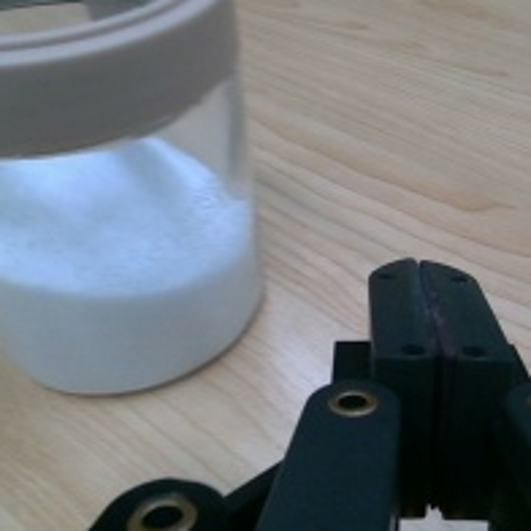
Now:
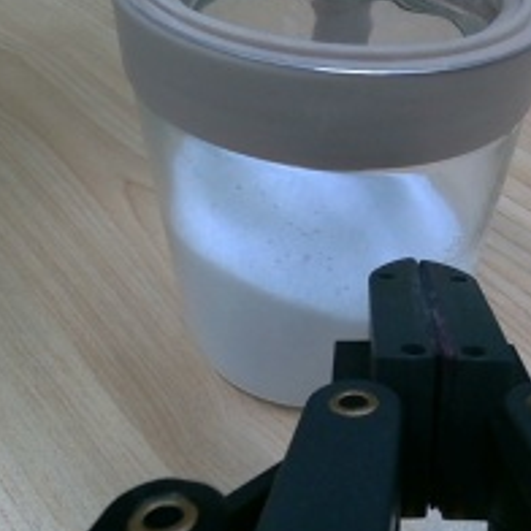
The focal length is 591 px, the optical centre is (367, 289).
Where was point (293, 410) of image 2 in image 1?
[99, 398]
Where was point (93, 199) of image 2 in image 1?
out of view
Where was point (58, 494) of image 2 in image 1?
out of view
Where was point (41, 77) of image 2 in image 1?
out of view
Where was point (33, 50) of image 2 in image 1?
out of view
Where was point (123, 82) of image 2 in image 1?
out of view
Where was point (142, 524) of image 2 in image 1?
on the gripper
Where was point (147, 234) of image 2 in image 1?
out of view
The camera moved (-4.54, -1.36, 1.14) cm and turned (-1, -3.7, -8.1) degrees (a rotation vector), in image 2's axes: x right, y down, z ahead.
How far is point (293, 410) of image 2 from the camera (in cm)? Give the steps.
Match in image 1: (99, 398)
Lens distortion: small
Corrected for the turn = (99, 398) rotated by (1, 3.7, 8.1) degrees = (133, 350)
Disparity in x = 133 - 293 = -160 px
Pixels from centre = 133 - 367 = -234 px
Depth = (focal length * move right - pixels from centre * move ahead) / disparity = (591 * (-4.54) - (-234) * 1.14) / (-160) = (-2683.14 - (-266.76)) / (-160) = -2416.38 / (-160) = 15.1 cm
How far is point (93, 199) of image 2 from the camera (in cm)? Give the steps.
Match in image 1: out of view, so can't triangulate
Estimated depth: about 19.5 cm
